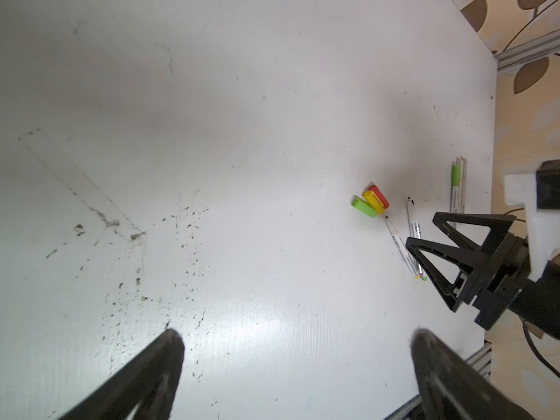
Out of the surface at (101, 125) and the green-capped pen at pixel (455, 182), which is closer in?
Answer:
the surface at (101, 125)
I'd like to know which is nearer the camera: the surface at (359, 383) or the surface at (216, 43).
Answer:
the surface at (216, 43)
Which one's further back, the surface at (213, 176) or the surface at (519, 128)?
Answer:
the surface at (519, 128)
How far is the green-capped pen at pixel (455, 182) to the surface at (101, 125)?
Answer:
0.550 m
From this vantage point, how far off is the surface at (74, 316)?
Answer:
0.168 m
camera to the surface at (142, 320) distance pls
Answer:
0.188 m
